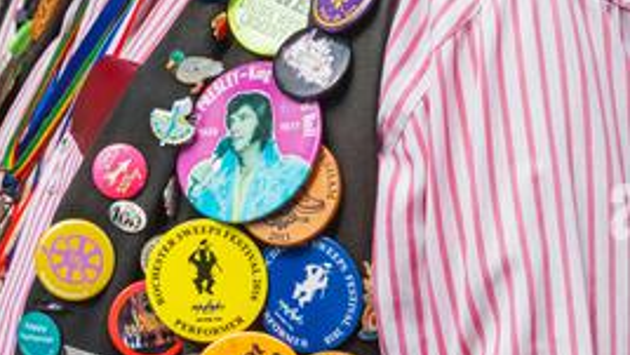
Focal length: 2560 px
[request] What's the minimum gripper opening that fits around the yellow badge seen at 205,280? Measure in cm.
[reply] 5.6 cm
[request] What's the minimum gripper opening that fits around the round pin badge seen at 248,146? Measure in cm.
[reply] 7.4 cm
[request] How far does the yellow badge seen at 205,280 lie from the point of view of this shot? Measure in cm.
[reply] 116.2 cm
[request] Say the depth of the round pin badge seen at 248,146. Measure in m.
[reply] 1.156 m
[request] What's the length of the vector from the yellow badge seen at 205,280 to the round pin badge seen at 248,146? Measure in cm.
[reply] 6.3 cm
